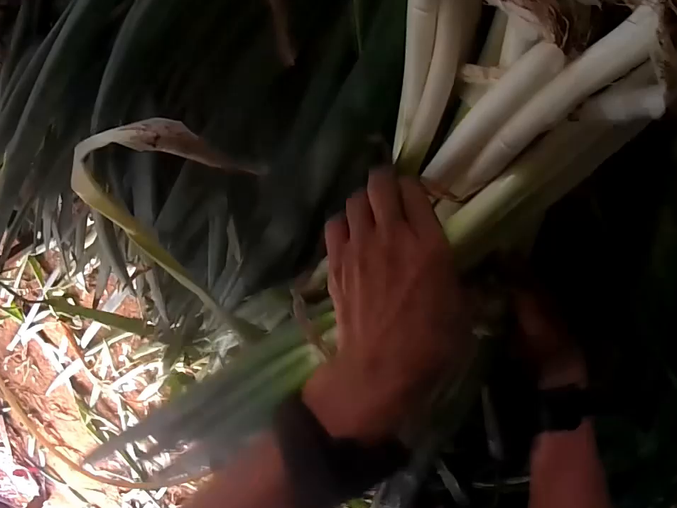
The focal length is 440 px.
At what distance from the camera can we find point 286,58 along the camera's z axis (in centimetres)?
33.1

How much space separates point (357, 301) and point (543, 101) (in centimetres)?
17.1

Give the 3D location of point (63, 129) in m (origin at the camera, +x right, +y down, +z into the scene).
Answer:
(-0.229, -0.117, 0.312)

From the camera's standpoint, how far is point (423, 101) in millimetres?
305

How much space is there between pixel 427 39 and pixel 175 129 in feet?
0.66

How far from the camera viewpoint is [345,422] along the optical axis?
233 mm

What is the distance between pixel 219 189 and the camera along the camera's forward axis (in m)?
0.42

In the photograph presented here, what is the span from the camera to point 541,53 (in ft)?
0.70

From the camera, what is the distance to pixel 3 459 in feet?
4.21

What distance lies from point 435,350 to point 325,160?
19.6 centimetres

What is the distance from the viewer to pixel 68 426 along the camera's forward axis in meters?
1.17

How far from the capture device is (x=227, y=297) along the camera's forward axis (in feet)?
1.53

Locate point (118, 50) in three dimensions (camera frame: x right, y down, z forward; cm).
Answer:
(-15.2, -15.7, 26.9)

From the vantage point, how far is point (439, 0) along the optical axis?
26.1 centimetres

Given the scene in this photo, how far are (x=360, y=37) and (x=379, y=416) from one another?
277 mm

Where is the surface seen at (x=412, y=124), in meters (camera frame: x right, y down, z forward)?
(0.058, -0.098, 0.318)
